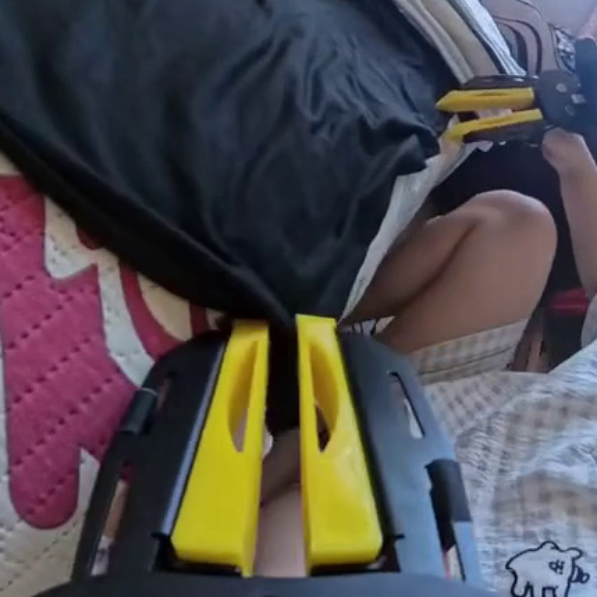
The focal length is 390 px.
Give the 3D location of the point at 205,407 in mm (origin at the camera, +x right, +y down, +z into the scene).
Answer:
(-21, 25, 85)

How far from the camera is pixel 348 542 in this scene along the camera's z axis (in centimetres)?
6.0

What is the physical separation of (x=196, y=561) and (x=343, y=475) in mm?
32

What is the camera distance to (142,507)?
0.205ft

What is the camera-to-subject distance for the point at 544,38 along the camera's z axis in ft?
3.45

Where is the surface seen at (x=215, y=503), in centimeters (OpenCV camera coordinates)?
(-1.5, 3.8, 6.5)

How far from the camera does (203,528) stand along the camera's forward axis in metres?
0.06

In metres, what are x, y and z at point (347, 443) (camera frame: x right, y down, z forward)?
(0.010, 0.030, 0.079)

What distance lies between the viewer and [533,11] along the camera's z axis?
3.355 ft

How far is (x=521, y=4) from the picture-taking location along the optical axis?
101.1 cm

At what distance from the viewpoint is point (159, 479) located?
6.8 centimetres

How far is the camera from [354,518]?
0.06 metres

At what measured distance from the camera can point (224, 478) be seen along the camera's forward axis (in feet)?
0.23
